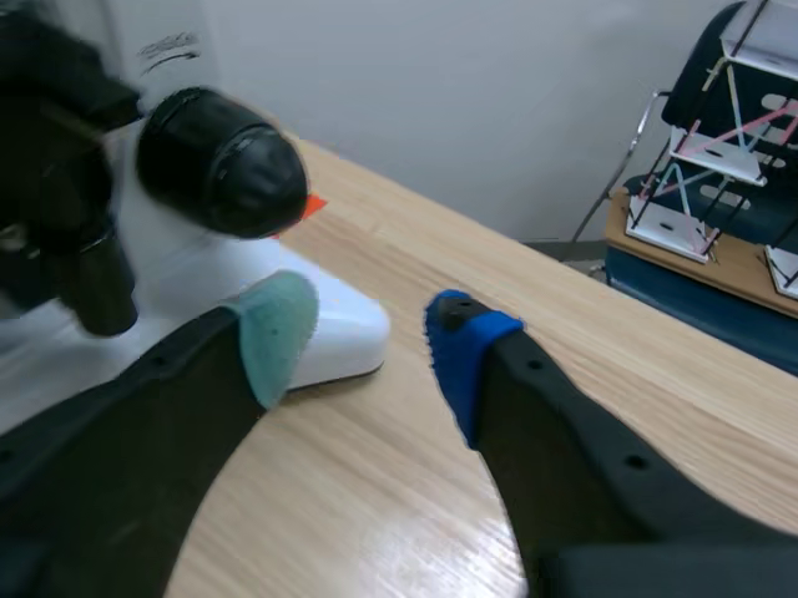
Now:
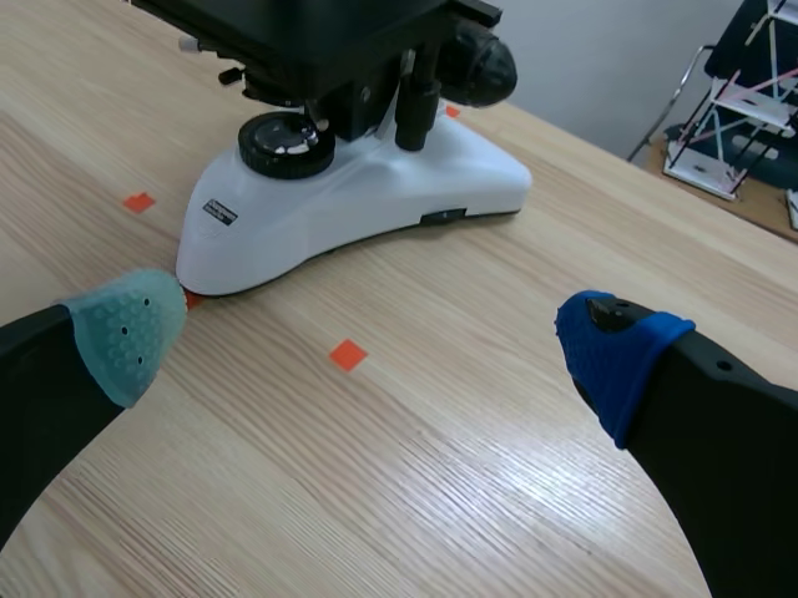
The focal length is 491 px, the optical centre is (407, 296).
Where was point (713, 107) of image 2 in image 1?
[674, 161]
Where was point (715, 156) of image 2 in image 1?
[682, 212]
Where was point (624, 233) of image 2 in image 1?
hidden
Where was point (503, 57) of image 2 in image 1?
[265, 160]
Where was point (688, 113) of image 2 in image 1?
[649, 165]
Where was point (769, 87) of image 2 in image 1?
[735, 137]
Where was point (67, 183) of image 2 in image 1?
out of view
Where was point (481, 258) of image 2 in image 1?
[304, 467]
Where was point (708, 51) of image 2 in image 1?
[664, 98]
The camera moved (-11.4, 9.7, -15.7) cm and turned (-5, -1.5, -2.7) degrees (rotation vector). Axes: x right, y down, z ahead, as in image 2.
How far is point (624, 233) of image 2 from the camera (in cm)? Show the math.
Match in image 1: hidden, so can't triangulate
Depth ≈ 47.3 cm
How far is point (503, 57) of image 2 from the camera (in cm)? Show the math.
Match in image 1: (265, 160)
Lens distortion: small
With the camera's turn undone = (265, 160) rotated by (5, 1.5, 2.7) degrees = (283, 107)
Shift in x = 283 − 503 = -220 px
Pixels from centre = 283 − 407 = -124 px
Depth = (focal length × move right − pixels from centre × move ahead) / shift = (491 × (-11.4) − (-124) × (-15.7)) / (-220) = (-5597.4 − 1946.8) / (-220) = -7544.2 / (-220) = 34.3 cm
